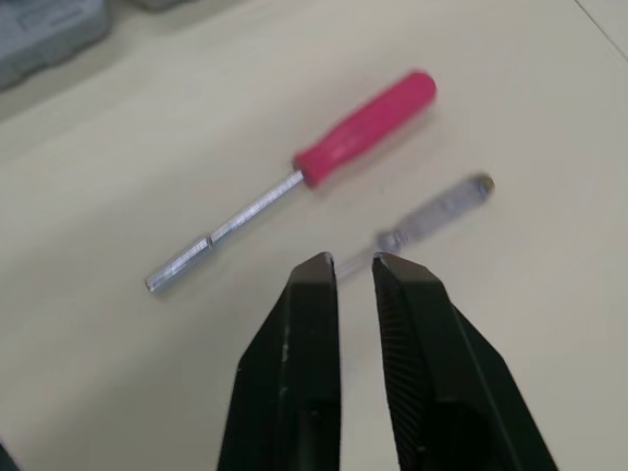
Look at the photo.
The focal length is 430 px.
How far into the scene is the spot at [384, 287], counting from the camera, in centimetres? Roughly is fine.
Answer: 8
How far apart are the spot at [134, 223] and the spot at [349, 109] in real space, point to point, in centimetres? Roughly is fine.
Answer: 12
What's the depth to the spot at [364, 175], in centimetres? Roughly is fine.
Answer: 22
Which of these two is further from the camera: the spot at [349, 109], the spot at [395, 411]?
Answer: spot at [349, 109]
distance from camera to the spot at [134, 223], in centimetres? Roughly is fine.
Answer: 20
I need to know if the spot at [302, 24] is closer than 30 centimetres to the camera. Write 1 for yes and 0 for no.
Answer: 1
